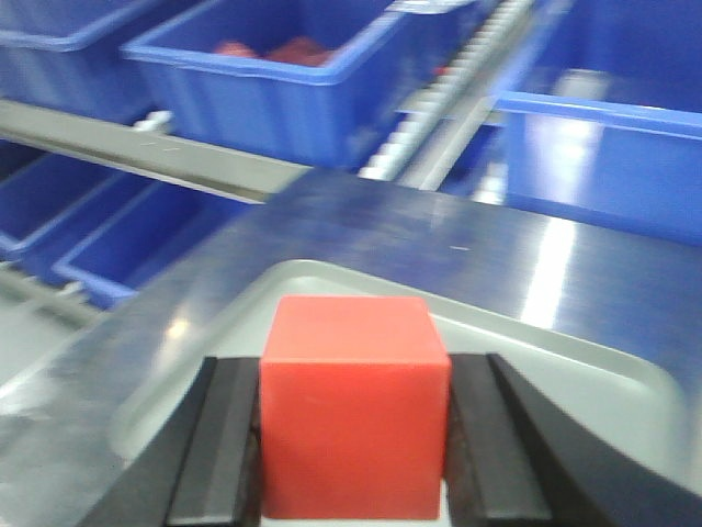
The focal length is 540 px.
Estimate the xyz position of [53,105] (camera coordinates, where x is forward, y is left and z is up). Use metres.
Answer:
(1.004, 0.547, 0.257)

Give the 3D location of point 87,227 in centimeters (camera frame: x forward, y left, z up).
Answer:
(138.9, 67.1, 4.6)

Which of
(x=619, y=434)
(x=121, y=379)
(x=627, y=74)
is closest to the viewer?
(x=619, y=434)

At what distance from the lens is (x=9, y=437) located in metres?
0.40

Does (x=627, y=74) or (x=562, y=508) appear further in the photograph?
(x=627, y=74)

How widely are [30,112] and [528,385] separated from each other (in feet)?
3.88

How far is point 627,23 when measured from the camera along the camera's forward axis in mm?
828

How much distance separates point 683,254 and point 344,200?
0.36m

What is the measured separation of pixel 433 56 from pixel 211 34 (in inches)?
14.15

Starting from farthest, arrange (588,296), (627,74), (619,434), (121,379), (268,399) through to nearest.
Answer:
(627,74), (588,296), (121,379), (619,434), (268,399)

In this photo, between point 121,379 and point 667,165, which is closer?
point 121,379

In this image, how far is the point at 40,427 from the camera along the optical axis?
0.41 meters

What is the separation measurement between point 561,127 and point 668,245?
0.511 feet

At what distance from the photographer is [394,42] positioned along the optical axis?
0.76 meters

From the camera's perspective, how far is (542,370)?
426 millimetres

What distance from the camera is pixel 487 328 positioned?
46.8 cm

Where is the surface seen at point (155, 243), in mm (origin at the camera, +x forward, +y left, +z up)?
(1375, 495, 7)

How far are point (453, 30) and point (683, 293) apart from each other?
0.62 m

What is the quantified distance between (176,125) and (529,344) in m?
0.64

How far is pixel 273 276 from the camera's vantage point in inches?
21.50

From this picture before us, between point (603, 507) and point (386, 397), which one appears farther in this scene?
point (386, 397)

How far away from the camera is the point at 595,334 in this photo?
452 mm

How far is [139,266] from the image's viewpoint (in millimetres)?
1348
